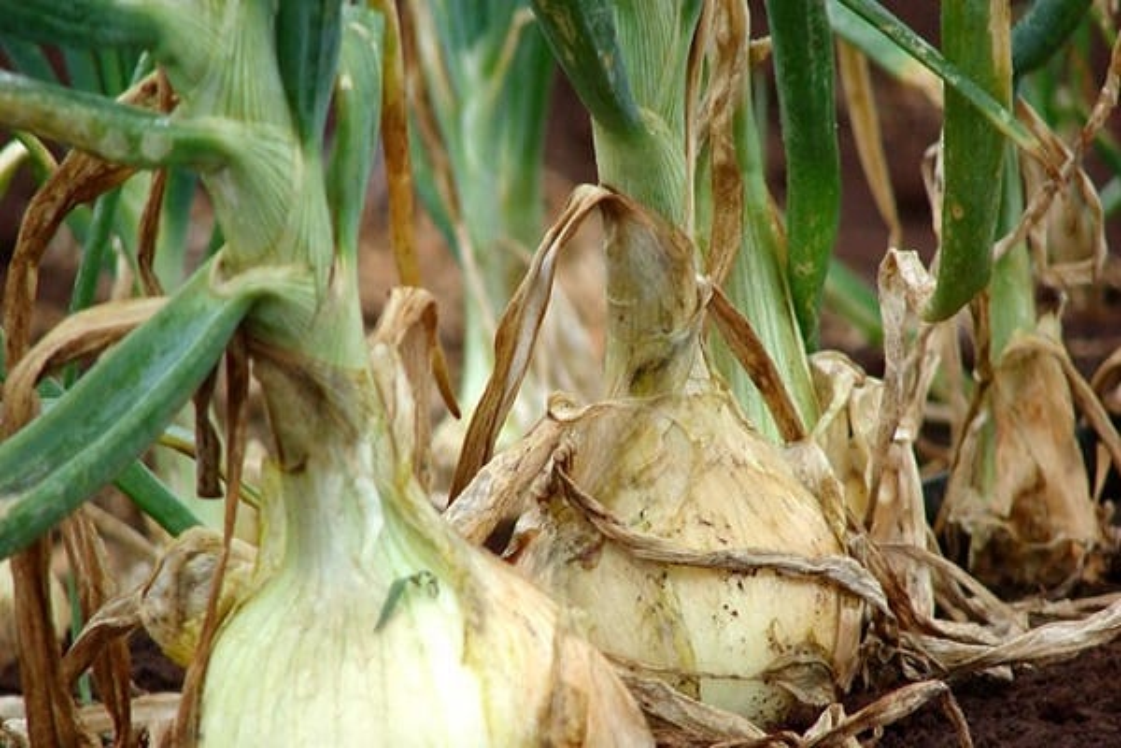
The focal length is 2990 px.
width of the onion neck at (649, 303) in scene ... 2.3 cm
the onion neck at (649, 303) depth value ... 73.2 cm
